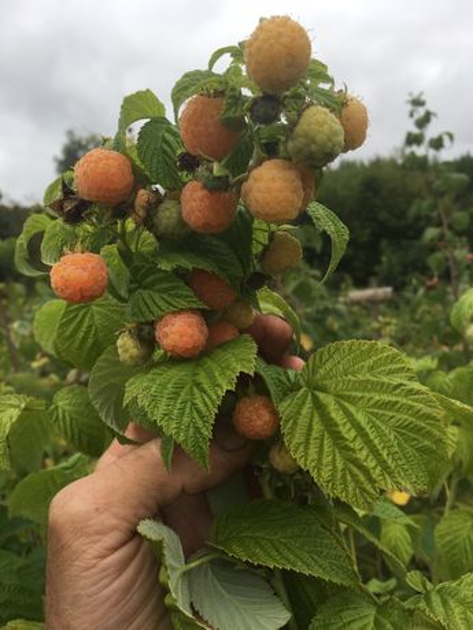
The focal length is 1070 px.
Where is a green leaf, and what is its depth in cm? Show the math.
Position in the image: (362, 423)
Opposite edges: (307, 362), (422, 490)
Apparent span = √((422 − 307)² + (490 − 362)²) = 172 px
True span ≈ 5.8 cm
Depth = focal length × true span ÷ apparent span = 1070 × 5.8 ÷ 172 = 36.1 cm
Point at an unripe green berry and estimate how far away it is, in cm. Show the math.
Position in the image: (316, 137)
Opposite edges: (305, 162), (328, 110)
Apparent span = √((328 − 305)² + (162 − 110)²) = 57 px
True span ≈ 1.7 cm
Depth = focal length × true span ÷ apparent span = 1070 × 1.7 ÷ 57 = 31.9 cm
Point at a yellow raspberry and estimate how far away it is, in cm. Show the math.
Position in the image: (277, 54)
Opposite edges: (270, 91), (285, 15)
Apparent span = √((285 − 270)² + (91 − 15)²) = 77 px
True span ≈ 2.3 cm
Depth = focal length × true span ÷ apparent span = 1070 × 2.3 ÷ 77 = 32.0 cm
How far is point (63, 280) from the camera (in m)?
0.351
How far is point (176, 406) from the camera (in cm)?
34.5
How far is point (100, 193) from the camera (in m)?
0.354
